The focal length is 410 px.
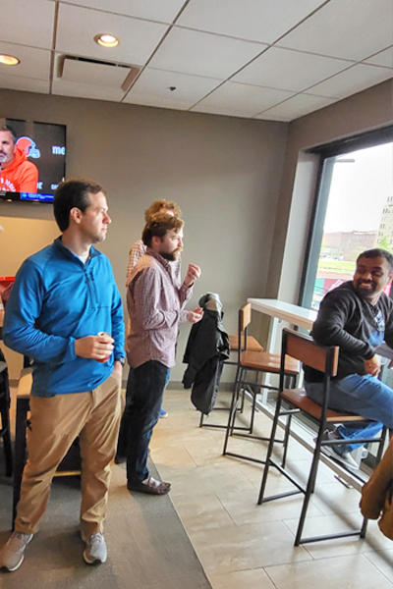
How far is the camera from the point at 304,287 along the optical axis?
12.5ft

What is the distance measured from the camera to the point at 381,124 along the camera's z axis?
2707 millimetres

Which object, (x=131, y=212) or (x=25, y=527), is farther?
(x=131, y=212)

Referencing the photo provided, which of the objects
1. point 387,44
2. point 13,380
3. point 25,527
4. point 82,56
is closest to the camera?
point 25,527

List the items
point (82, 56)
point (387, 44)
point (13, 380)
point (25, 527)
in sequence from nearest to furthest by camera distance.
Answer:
1. point (25, 527)
2. point (387, 44)
3. point (82, 56)
4. point (13, 380)

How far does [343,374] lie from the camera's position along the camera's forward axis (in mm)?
2143

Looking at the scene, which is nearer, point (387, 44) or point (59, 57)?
point (387, 44)

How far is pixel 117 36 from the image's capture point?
2271mm

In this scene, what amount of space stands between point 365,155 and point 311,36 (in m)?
1.24

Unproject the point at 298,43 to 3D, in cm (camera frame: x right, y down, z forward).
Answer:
(55, -135, 220)

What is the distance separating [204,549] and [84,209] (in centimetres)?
165

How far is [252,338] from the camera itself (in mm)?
3570

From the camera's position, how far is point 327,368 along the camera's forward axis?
6.28 feet

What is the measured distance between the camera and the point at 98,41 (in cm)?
236

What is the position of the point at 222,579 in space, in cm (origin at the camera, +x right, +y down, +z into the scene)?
(11, 123, 176)

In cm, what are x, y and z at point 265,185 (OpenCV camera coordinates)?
(67, -105, 392)

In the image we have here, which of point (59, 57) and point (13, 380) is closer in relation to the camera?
point (59, 57)

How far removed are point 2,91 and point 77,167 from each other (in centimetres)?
80

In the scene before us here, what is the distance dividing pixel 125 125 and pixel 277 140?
1.42 meters

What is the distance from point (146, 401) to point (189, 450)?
0.89 m

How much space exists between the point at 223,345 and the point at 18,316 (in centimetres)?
153

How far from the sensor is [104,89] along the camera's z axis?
320 centimetres

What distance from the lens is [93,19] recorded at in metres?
2.09
